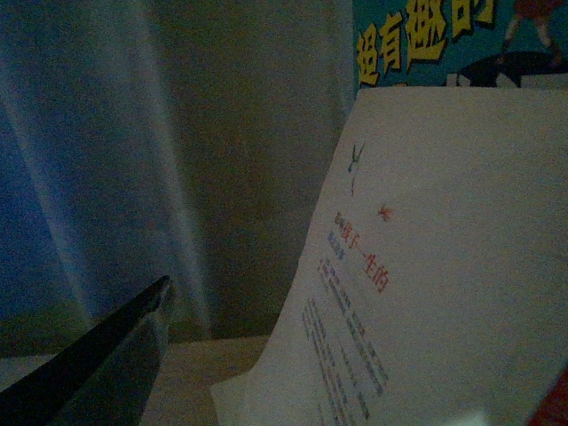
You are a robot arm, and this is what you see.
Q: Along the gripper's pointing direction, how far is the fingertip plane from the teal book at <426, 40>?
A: ~5.4 cm
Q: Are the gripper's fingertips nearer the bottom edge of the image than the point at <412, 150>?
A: yes
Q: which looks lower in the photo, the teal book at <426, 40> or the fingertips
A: the fingertips
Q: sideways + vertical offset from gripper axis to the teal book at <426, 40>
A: right by 3.9 cm and up by 6.2 cm
